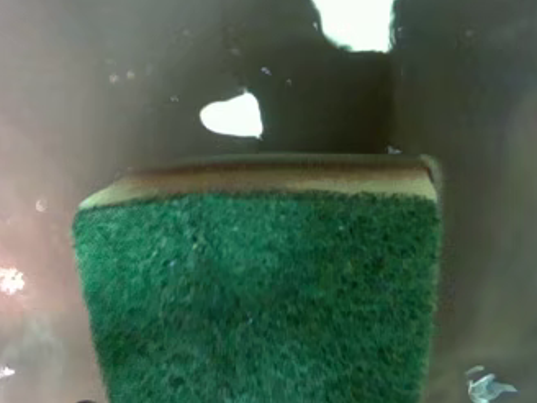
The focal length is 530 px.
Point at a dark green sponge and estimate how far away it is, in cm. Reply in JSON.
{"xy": [262, 290], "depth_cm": 7.7}
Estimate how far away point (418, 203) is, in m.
0.071
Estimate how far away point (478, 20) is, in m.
0.090
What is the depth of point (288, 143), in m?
0.100
